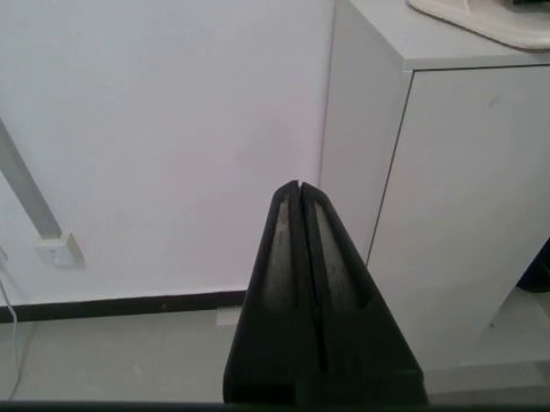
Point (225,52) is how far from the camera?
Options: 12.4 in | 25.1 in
25.1 in

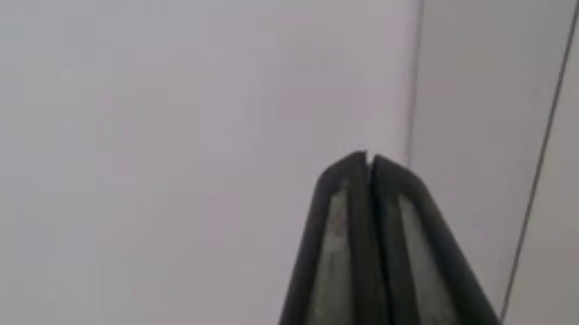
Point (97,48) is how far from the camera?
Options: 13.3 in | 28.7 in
28.7 in

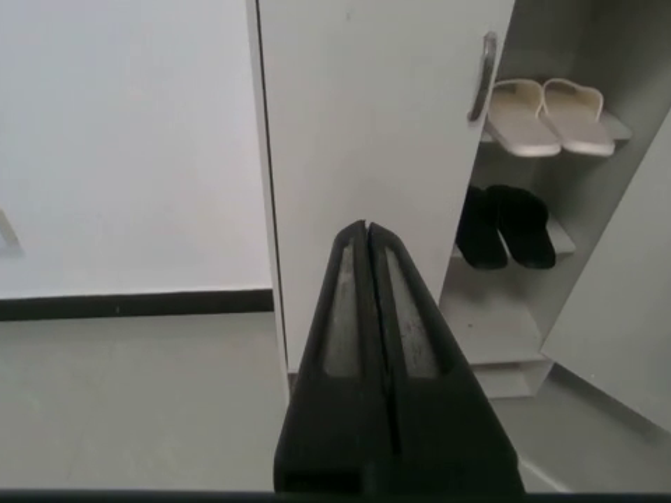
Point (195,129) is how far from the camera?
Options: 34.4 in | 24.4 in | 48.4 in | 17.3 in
34.4 in

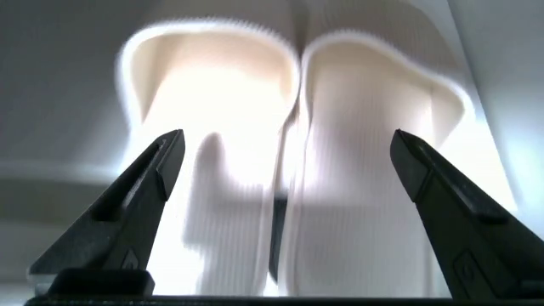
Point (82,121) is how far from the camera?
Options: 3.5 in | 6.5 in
6.5 in

